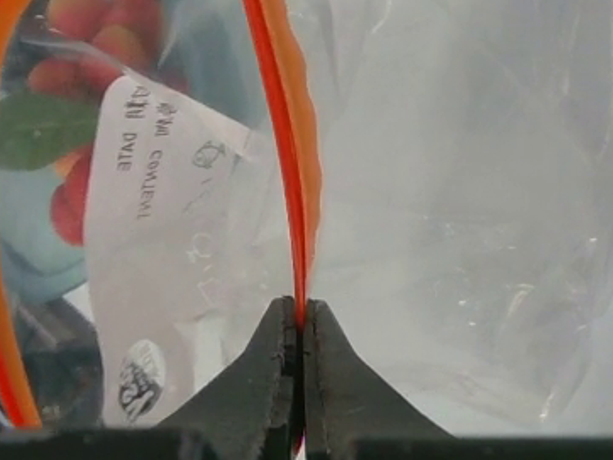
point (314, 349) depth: 111 mm
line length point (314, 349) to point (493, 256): 231 mm
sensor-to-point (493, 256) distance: 323 mm
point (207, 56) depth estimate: 407 mm
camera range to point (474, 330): 333 mm
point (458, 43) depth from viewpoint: 324 mm
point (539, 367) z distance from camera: 314 mm
